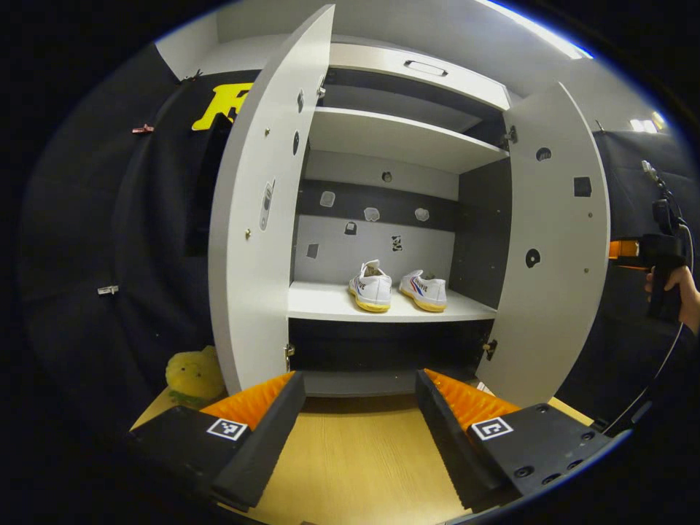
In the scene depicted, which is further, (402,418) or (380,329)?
(380,329)

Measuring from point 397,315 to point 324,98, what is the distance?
70.9 cm

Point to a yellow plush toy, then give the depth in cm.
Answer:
(192, 375), 40.7 cm

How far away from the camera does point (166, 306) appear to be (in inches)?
26.40

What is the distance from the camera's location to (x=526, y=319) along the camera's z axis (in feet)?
1.17

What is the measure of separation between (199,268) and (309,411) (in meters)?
0.62

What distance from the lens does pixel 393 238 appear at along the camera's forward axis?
0.69m

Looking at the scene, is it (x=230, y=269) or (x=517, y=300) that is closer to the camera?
(x=230, y=269)

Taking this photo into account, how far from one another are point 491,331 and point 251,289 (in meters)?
0.52

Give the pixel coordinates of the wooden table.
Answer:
(360, 459)

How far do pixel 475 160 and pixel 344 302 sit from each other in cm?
56.3

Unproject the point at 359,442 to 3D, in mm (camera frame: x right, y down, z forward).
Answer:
(14, 449, 367)

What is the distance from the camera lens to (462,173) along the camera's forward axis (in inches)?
26.01

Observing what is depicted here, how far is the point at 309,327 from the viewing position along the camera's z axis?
66.8 centimetres

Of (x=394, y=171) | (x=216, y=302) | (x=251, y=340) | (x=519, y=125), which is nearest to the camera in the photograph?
(x=216, y=302)

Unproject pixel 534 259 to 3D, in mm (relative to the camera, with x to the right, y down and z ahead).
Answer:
(369, -8, 362)

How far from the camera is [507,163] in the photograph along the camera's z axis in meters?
0.45

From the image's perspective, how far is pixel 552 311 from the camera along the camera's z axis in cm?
29.4

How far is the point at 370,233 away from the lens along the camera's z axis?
0.67 m
